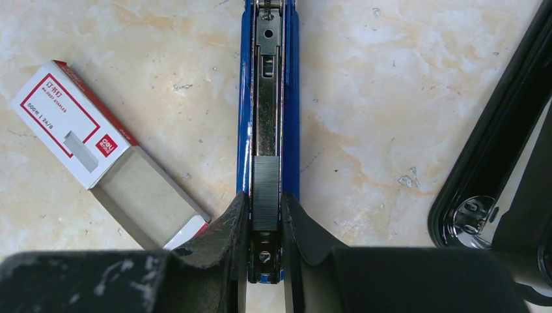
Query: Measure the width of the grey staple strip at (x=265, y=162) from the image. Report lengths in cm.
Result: 1.2 cm
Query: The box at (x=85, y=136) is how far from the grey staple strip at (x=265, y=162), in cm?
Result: 11.0 cm
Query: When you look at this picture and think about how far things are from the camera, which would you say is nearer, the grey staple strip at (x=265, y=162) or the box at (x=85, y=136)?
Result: the grey staple strip
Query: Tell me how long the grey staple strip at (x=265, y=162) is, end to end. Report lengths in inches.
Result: 1.3 in
